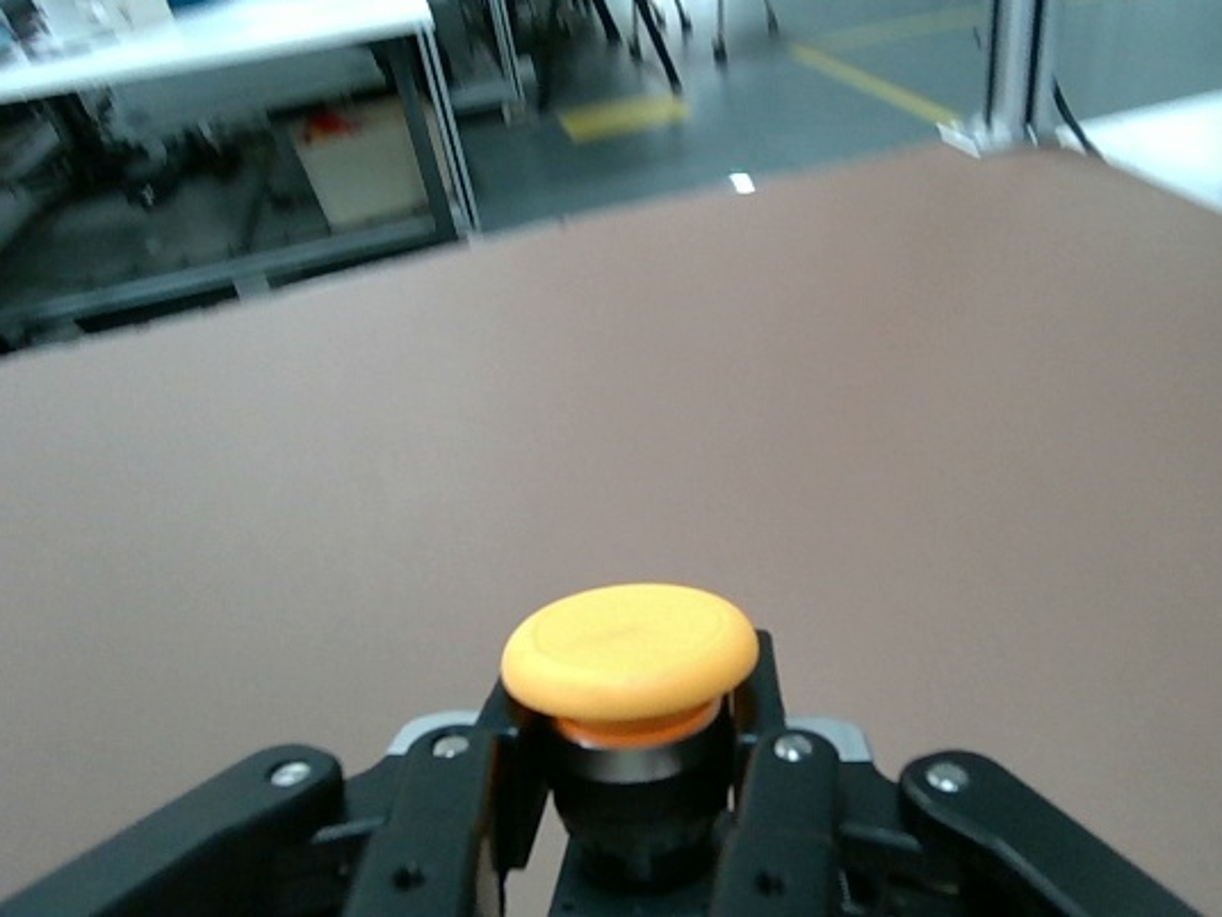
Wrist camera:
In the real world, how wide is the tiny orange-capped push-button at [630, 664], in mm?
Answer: Probably around 36 millimeters.
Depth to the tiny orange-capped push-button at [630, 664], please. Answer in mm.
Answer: 119 millimeters from the camera.
